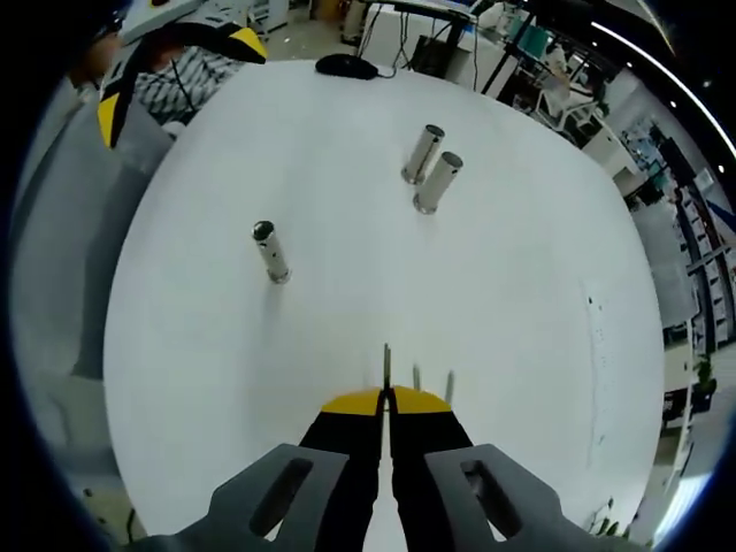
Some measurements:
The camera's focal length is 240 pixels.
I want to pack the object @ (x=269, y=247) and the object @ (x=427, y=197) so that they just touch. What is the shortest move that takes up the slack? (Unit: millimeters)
130
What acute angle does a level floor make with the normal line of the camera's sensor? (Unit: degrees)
67
